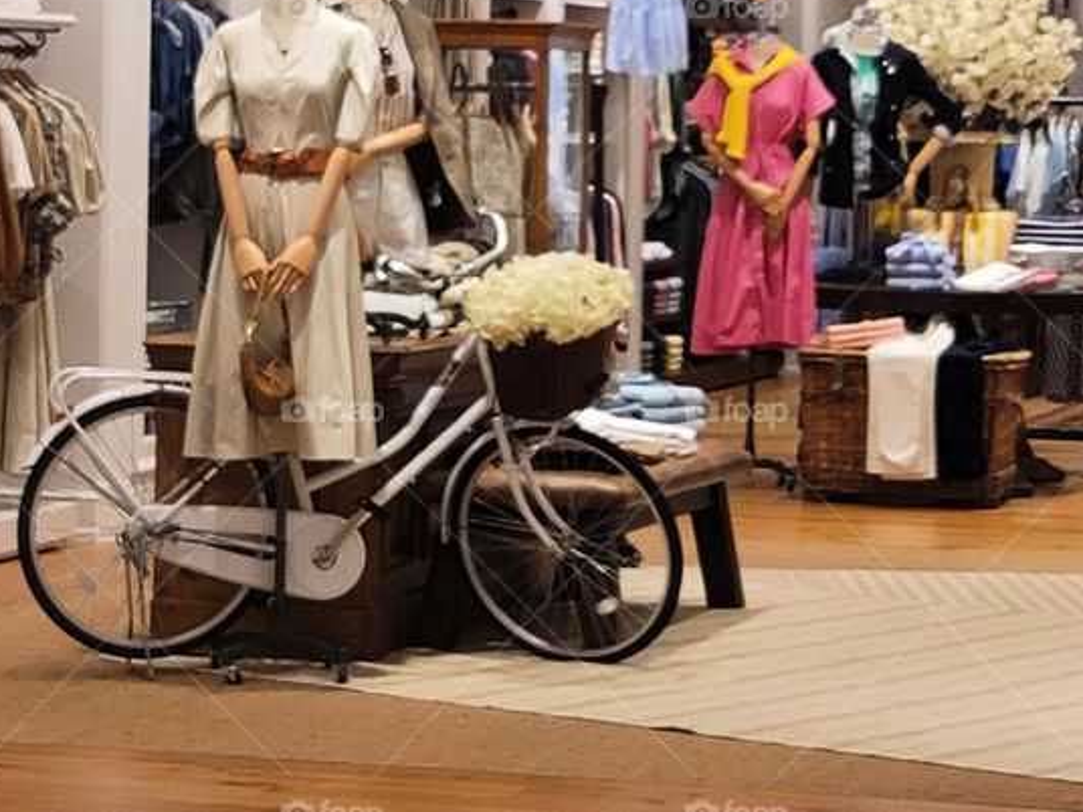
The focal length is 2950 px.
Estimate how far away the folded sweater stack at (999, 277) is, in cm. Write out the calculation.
Edges: (952, 280), (1057, 280)
Real size ~ 34.5 cm
Apparent size = 1057 - 952 = 105 px
Depth = focal length * real size / apparent size = 2950 * 34.5 / 105 = 969.3 cm
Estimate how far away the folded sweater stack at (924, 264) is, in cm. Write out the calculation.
Edges: (884, 260), (955, 260)
Real size ~ 23.5 cm
Apparent size = 955 - 884 = 71 px
Depth = focal length * real size / apparent size = 2950 * 23.5 / 71 = 976.4 cm
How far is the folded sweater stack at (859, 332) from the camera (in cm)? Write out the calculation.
Edges: (811, 341), (907, 329)
Real size ~ 30.8 cm
Apparent size = sqrt((907 - 811)**2 + (341 - 329)**2) = 97 px
Depth = focal length * real size / apparent size = 2950 * 30.8 / 97 = 936.7 cm
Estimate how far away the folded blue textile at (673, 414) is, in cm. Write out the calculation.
Edges: (638, 415), (708, 415)
Real size ~ 17.6 cm
Apparent size = 708 - 638 = 70 px
Depth = focal length * real size / apparent size = 2950 * 17.6 / 70 = 741.7 cm
